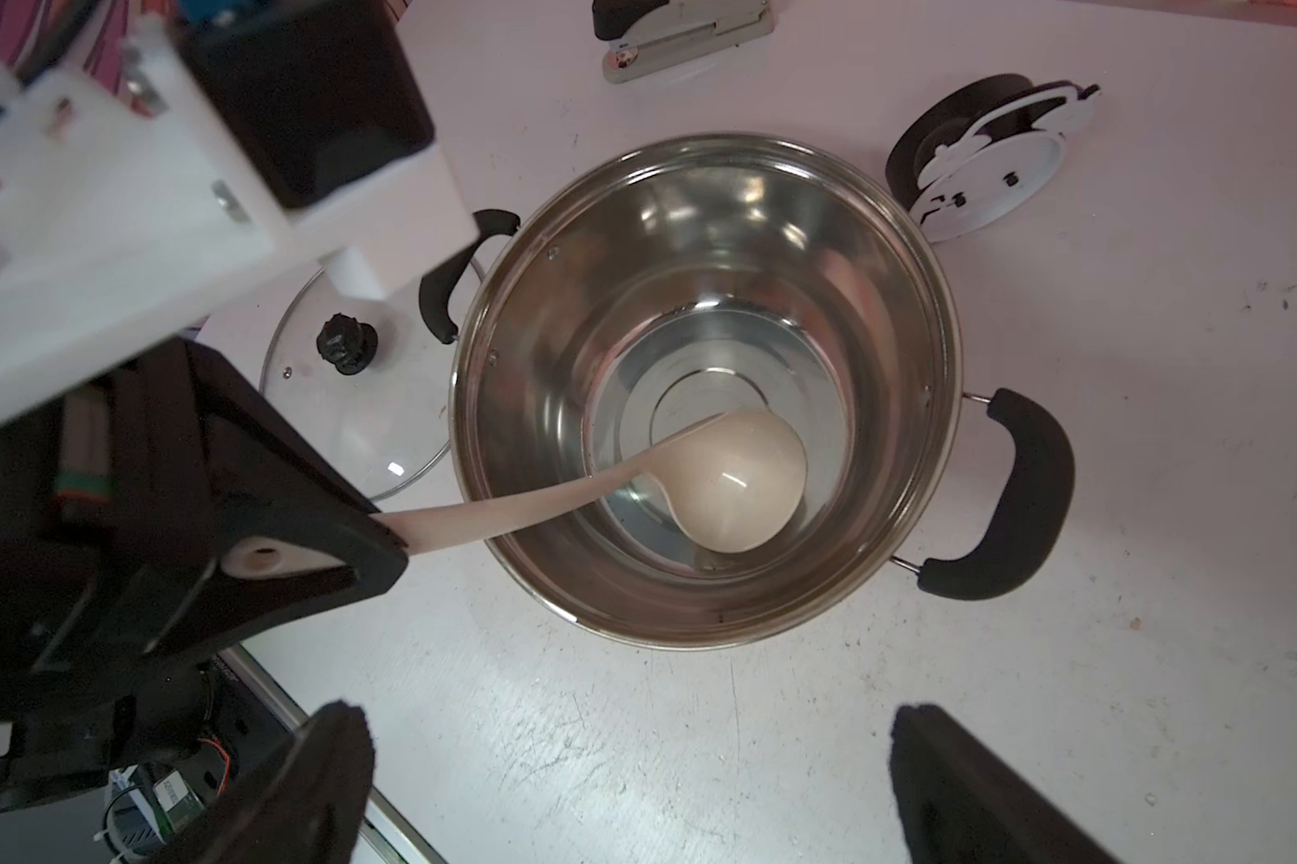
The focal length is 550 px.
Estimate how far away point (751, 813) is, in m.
0.316
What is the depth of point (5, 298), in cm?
8.4
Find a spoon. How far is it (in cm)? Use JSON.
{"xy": [728, 470], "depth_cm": 33.5}
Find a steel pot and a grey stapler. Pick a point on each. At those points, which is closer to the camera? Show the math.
Steel pot: at (723, 274), depth ≈ 37.9 cm
Grey stapler: at (658, 20), depth ≈ 46.0 cm
Depths: 37.9 < 46.0
Closer: steel pot
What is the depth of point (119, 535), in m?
0.087
